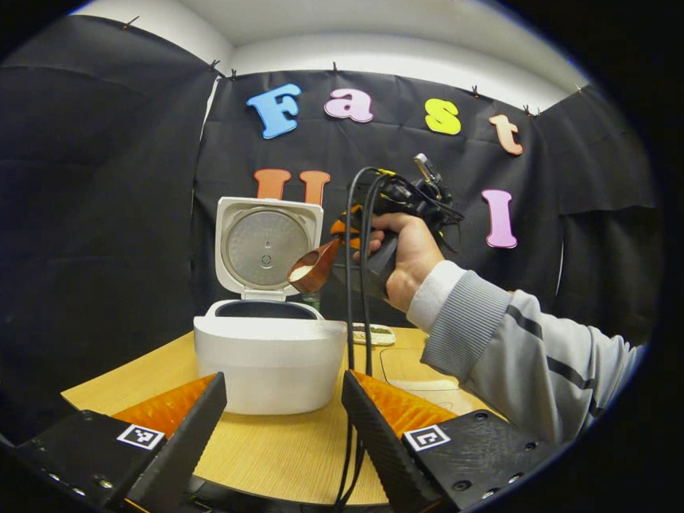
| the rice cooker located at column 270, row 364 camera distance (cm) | 28.5 |
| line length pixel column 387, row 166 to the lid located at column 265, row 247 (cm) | 71.3 |
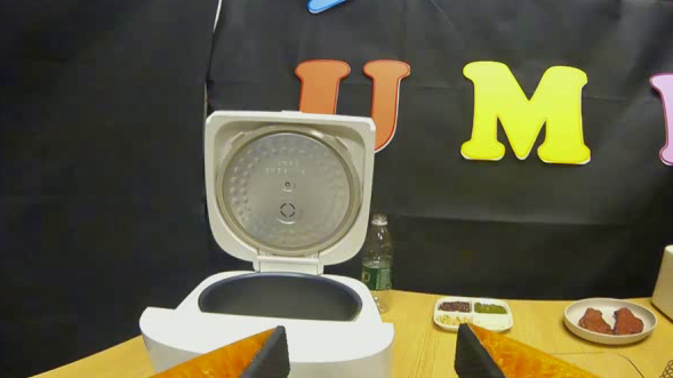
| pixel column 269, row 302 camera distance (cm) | 46.5 |
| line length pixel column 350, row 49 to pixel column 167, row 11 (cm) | 54.0 |
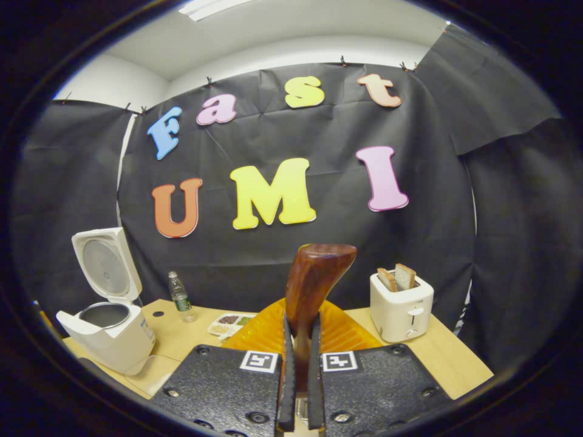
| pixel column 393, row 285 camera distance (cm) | 44.2 |
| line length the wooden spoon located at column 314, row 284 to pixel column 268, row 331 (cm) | 4.2 |
